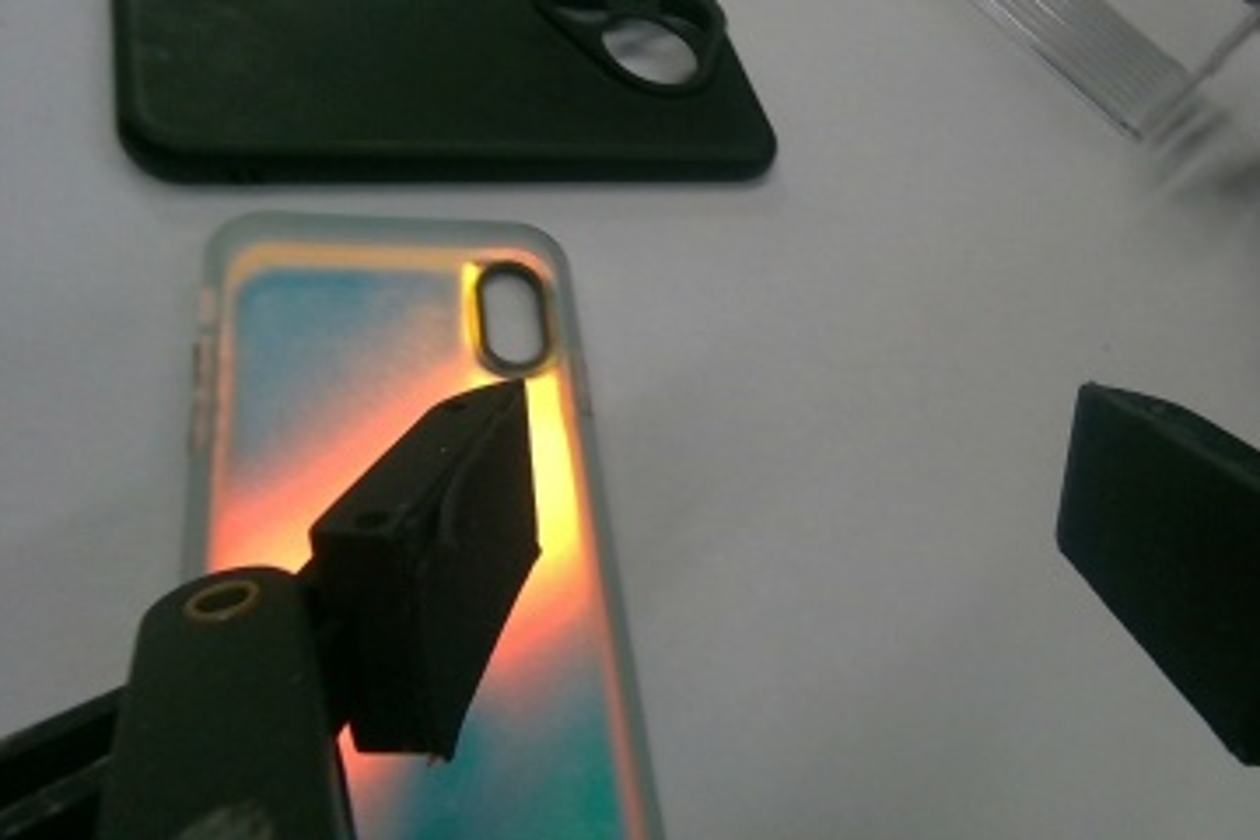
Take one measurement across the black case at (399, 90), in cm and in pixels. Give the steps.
Actual size: about 16.1 cm
Edges: (117, 90), (754, 90)
Size in pixels = 754 - 117 = 637 px
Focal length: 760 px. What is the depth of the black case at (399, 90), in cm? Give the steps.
Distance = focal length * actual size / size in pixels = 760 * 16.1 / 637 = 19.2 cm
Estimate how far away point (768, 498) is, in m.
0.181
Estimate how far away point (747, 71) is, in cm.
25.7
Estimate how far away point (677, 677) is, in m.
0.154
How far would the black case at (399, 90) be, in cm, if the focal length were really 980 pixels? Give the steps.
Distance = focal length * actual size / size in pixels = 980 * 16.1 / 637 = 24.8 cm
